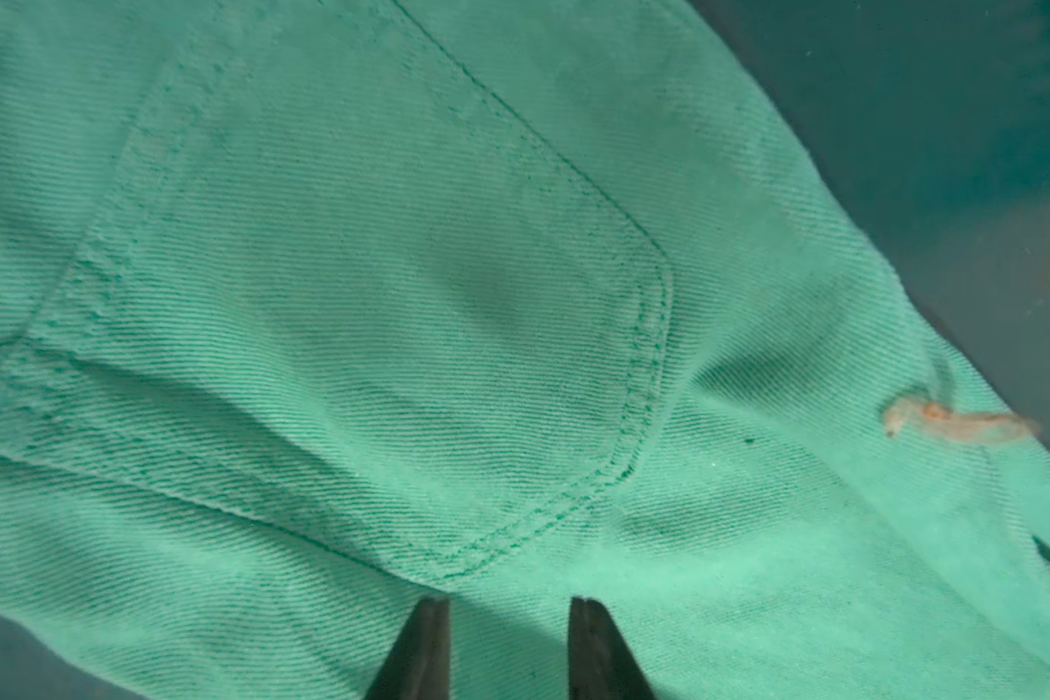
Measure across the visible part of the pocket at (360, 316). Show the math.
Physical size ≈ 14.3 cm
Edges: (118, 175), (627, 473)
Size in pixels = √((627 - 118)² + (473 - 175)²) = 590 px
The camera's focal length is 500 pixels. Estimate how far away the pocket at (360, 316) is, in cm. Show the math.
Distance from the camera = focal length · physical size / size in pixels = 500 · 14.3 / 590 = 12.1 cm
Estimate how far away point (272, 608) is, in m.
0.128
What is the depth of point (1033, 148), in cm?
16.4
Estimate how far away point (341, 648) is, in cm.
13.0
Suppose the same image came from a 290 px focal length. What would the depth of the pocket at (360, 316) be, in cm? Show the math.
Distance from the camera = focal length · physical size / size in pixels = 290 · 14.3 / 590 = 7.0 cm
